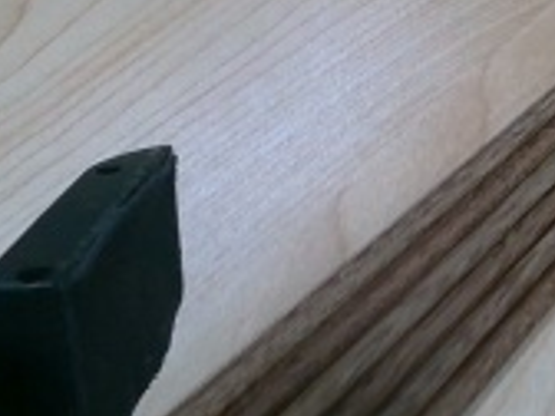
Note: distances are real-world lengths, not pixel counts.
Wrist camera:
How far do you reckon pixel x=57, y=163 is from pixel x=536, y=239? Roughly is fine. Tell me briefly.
The distance is about 0.11 meters.
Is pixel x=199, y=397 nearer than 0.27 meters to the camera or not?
yes
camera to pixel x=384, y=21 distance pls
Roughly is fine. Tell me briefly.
Depth: 0.18 meters.
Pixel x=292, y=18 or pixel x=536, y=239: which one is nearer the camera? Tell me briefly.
It looks like pixel x=536, y=239 is nearer.
